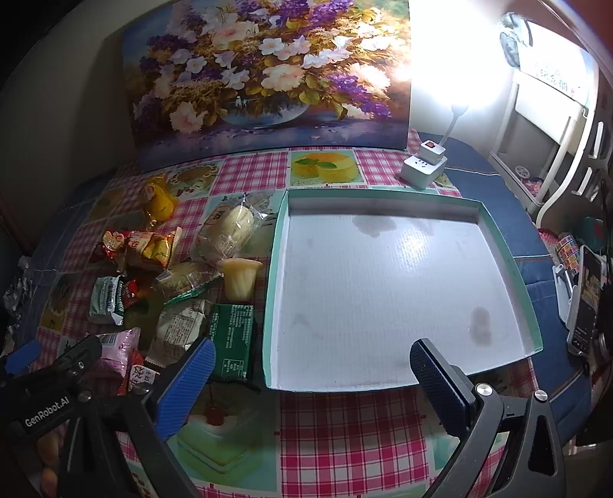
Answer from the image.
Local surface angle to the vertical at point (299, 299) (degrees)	89°
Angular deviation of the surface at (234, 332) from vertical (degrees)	87°
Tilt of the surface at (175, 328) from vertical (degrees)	85°
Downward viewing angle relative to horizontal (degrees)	51°
